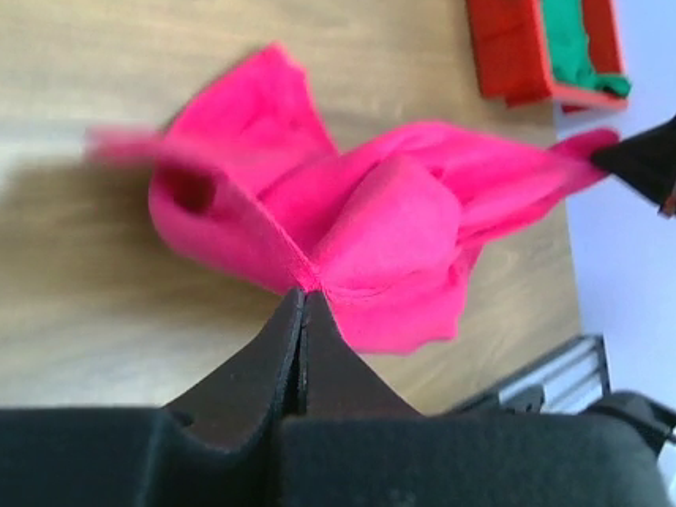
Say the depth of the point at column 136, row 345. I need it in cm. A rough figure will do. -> That's 31 centimeters.
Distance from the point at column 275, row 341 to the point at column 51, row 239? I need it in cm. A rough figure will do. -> Approximately 21 centimeters.
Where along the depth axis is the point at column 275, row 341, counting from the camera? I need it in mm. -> About 109 millimeters.
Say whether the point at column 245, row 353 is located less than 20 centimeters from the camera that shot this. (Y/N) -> Y
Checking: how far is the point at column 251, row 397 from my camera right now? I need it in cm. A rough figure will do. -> Approximately 8 centimeters.
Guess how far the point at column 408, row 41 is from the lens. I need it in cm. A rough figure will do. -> The camera is 54 centimeters from the point at column 408, row 41.
